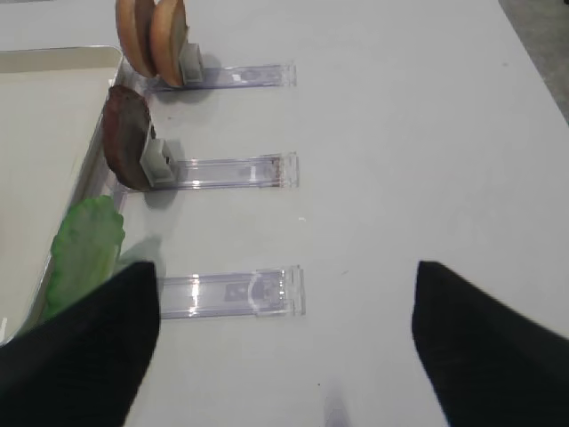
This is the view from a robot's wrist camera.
Query: I need to line up with the meat patty at x=124, y=133. How far sideways? Roughly is fine.
Result: Left by 5 inches.
Query: Robot, is the lettuce leaf at x=84, y=248 under 5.3 inches from your finger tips?
Result: Nope.
Query: Report the distance the meat patty at x=124, y=133 lies ahead of the fingertips along the gripper's heading. Roughly is fine.
Result: 10 inches.
